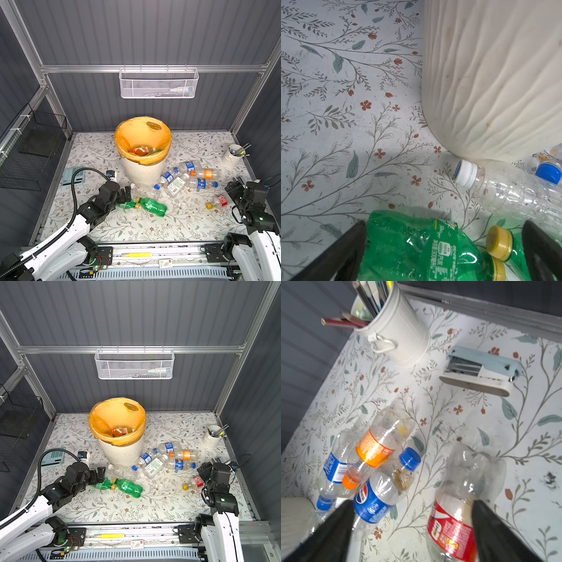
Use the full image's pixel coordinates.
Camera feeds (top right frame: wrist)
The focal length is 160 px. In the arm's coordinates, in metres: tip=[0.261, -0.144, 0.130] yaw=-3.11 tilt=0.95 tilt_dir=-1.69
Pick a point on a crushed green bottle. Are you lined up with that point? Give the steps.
Crushed green bottle: at (412, 245)
Where the gripper would land if lowered vertically: (425, 229)
Gap right in the image ≈ -0.012 m
Gap up in the image ≈ -0.014 m
Image right, in the arm's axes = (cos(yaw), sin(yaw)) = (cos(-3.11), sin(-3.11)) = (-1.000, -0.032)
Image up, in the arm's axes = (-sin(yaw), cos(yaw)) = (0.032, -1.000)
Move = gap right · image right + gap up · image up = -0.012 · (-1.000, -0.032) + (-0.014) · (0.032, -1.000) = (0.012, 0.014) m
New position = tip + move = (0.261, -0.144) + (0.012, 0.014) = (0.273, -0.130) m
Distance to move = √(0.012² + 0.014²) = 0.018 m
Lined up (within 0.02 m)? 0.018 < 0.02, so yes
